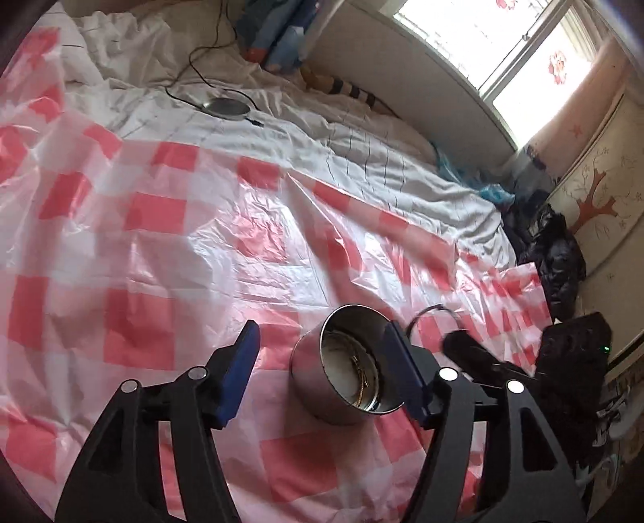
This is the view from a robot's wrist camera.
1. More than 30 cm between the camera and the red-and-white checked plastic sheet at (161, 250)?
No
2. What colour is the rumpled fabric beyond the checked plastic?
The rumpled fabric is white.
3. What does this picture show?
A pair of black gripper jaws reaches towards an open metal container on a checked plastic cover, with rumpled white fabric and a window behind.
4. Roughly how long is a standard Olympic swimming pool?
An Olympic swimming pool is 50 metres long.
5. Does the camera see the point at (166, 109) at a greater distance than the point at (190, 282)?
Yes
6. I need to know which of the point at (270, 102) and the round steel tin at (310, 374) is farther from the camera.
The point at (270, 102)
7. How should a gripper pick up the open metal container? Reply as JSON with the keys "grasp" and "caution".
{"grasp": "Close the jaws gently on opposite sides of the outer wall", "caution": "Keep it upright so the contents do not spill, and avoid snagging the plastic underneath"}
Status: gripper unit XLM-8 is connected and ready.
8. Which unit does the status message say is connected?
Unit XLM-8
